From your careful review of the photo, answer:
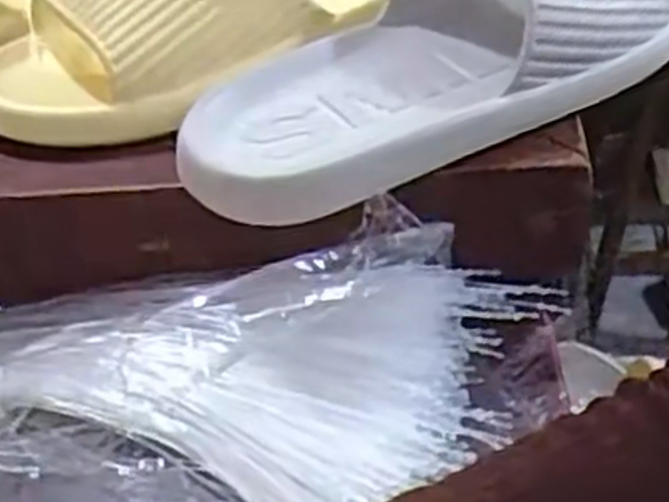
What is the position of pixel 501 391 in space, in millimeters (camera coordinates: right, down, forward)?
(69, 58, 408)

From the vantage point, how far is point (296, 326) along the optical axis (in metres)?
0.404

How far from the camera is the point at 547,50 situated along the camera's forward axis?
0.407 meters

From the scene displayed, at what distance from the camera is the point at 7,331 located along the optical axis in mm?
432

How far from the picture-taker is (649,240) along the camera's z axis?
1.378m

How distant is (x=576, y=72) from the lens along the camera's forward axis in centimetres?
42.0

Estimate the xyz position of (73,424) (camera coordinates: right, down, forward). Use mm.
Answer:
(-101, 68, 414)

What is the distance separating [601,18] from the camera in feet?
1.399

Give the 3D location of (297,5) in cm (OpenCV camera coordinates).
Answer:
(-1.6, -11.0, 44.8)

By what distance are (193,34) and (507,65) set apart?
0.139 metres

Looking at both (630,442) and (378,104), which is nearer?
(630,442)

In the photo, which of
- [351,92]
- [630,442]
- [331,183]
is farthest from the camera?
[351,92]

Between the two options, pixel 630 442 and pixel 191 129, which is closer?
pixel 630 442

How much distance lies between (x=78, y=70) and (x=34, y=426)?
160mm

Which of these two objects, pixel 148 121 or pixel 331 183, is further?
pixel 148 121

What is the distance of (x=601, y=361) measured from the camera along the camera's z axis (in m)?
1.307

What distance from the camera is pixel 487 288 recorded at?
0.412 metres

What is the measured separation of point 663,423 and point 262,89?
213 mm

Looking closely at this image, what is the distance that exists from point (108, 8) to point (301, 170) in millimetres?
123

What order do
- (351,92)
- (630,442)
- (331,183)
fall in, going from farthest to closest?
(351,92) > (331,183) > (630,442)

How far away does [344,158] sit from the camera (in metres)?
0.387

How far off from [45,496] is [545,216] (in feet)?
0.754

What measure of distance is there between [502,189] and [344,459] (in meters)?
0.128
